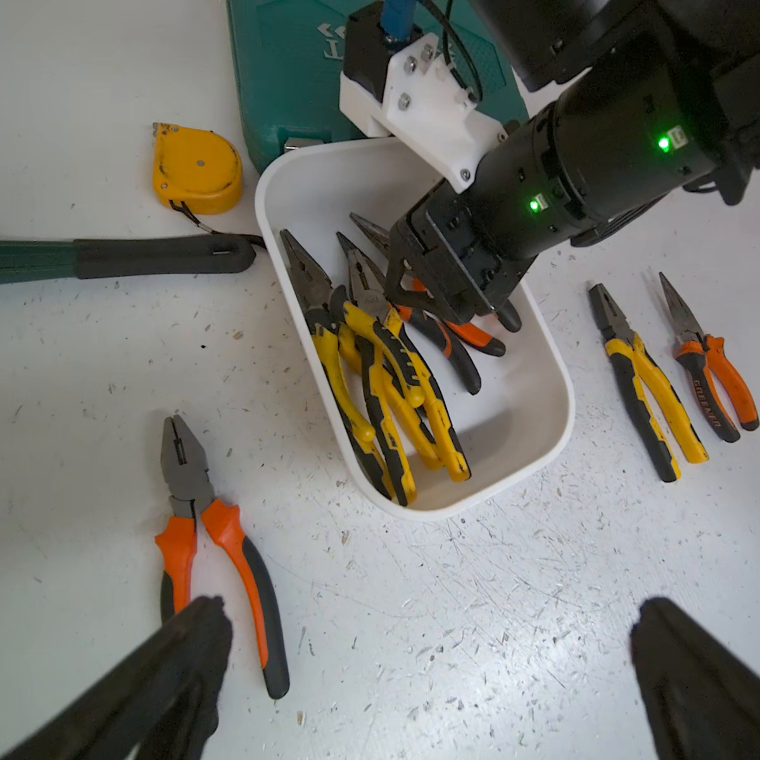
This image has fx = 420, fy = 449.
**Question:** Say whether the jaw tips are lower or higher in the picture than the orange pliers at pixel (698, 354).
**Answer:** lower

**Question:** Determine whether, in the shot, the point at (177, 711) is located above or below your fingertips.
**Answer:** below

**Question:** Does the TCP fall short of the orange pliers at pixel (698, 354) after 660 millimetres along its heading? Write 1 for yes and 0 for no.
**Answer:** 0

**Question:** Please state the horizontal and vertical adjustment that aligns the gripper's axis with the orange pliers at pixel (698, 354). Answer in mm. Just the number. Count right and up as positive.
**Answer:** 251, -76

